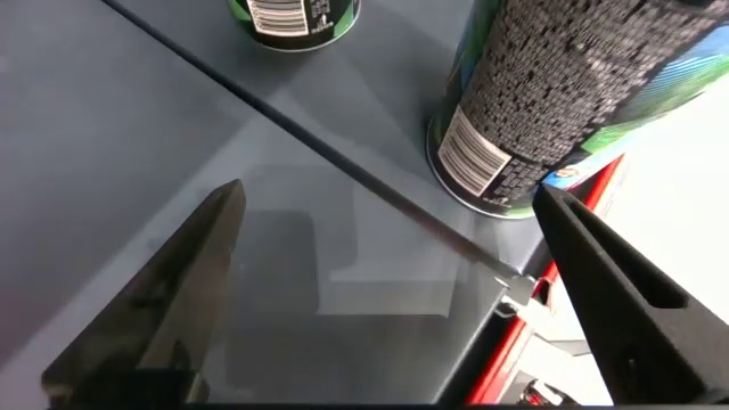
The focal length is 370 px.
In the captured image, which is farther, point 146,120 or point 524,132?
point 146,120

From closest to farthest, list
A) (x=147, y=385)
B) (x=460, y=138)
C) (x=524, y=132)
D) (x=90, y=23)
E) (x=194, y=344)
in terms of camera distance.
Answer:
(x=147, y=385), (x=194, y=344), (x=524, y=132), (x=460, y=138), (x=90, y=23)

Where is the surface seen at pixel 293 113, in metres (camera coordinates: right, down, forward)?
(-0.033, -0.046, 0.177)

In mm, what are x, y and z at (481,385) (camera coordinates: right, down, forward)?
(43, 64, 139)

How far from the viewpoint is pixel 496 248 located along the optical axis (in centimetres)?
15.3

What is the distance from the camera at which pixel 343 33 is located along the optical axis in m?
0.193

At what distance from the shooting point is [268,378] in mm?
136

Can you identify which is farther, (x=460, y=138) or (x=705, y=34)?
(x=460, y=138)

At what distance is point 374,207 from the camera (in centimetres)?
16.0

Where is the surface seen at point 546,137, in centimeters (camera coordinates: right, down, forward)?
(5.2, -2.1, 10.6)

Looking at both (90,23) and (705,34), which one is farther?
(90,23)

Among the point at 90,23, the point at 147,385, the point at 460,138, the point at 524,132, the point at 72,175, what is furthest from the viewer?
the point at 90,23

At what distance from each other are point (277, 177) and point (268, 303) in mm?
54

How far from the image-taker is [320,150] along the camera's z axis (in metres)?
0.171

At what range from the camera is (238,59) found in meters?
0.187

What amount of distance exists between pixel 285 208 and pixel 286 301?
3.8cm

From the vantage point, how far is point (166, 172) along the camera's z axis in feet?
0.543

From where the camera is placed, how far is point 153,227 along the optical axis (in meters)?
0.156

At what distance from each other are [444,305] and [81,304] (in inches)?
5.52

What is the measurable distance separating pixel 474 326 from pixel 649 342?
0.231ft

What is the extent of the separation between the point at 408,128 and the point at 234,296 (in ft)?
0.343

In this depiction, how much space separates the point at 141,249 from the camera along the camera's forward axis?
153 mm

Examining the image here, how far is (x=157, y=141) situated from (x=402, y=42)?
12.7cm
